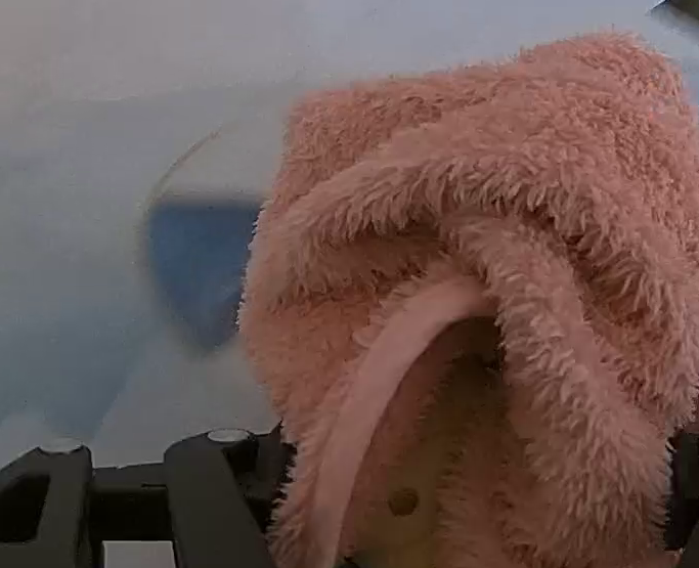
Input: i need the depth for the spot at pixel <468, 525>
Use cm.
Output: 10.5cm
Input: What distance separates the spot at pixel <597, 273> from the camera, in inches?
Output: 3.6in
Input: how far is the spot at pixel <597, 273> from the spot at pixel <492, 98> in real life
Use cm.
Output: 3.0cm
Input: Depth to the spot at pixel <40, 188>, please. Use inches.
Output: 12.2in
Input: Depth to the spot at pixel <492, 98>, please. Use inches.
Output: 4.1in
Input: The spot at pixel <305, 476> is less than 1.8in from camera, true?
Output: Nope
